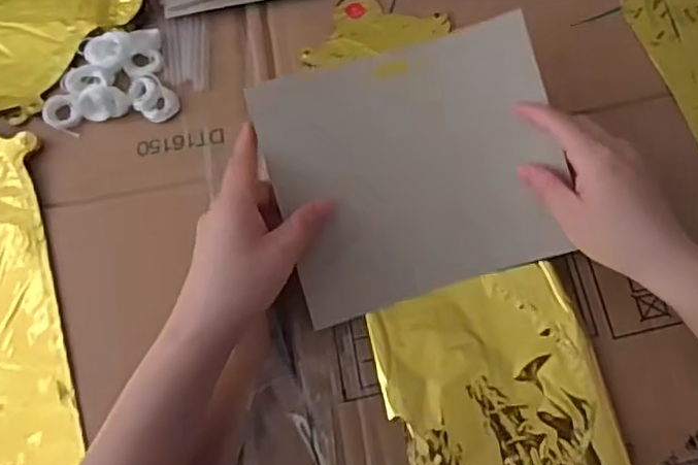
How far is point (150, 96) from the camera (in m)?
0.46
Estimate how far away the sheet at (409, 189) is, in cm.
42.3
